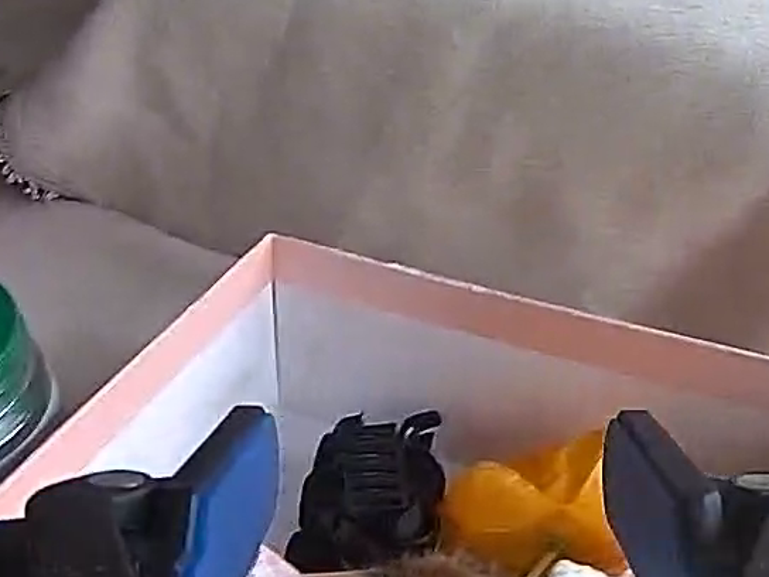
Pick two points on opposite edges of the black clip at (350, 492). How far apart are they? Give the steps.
Actual size ≈ 3.9 cm
Edge pixels: (300, 495), (444, 488)
Size in pixels = √((444 - 300)² + (495 - 488)²) = 144 px
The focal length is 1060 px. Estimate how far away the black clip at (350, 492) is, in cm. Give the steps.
Distance from the camera = focal length · actual size / size in pixels = 1060 · 3.9 / 144 = 28.7 cm
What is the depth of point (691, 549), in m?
0.10
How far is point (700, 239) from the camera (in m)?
0.32
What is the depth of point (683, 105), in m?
0.31
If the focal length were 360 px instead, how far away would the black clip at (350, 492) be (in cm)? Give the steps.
Distance from the camera = focal length · actual size / size in pixels = 360 · 3.9 / 144 = 9.8 cm
